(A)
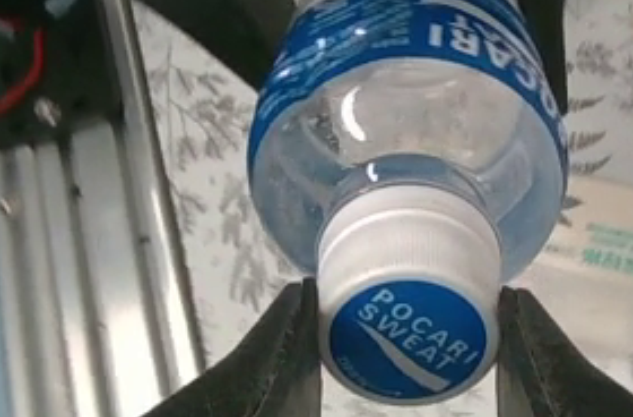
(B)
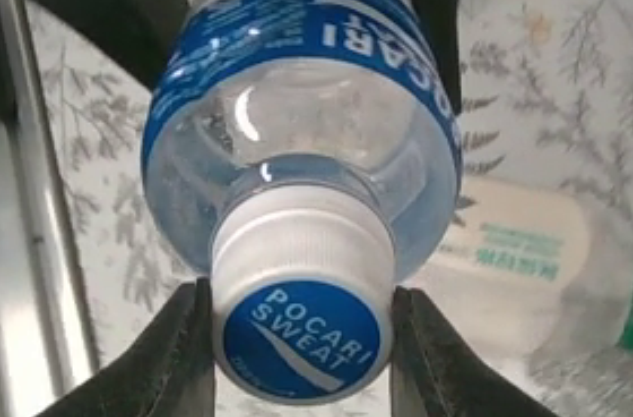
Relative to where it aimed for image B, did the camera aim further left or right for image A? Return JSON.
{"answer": "left"}
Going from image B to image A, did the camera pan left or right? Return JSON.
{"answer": "left"}
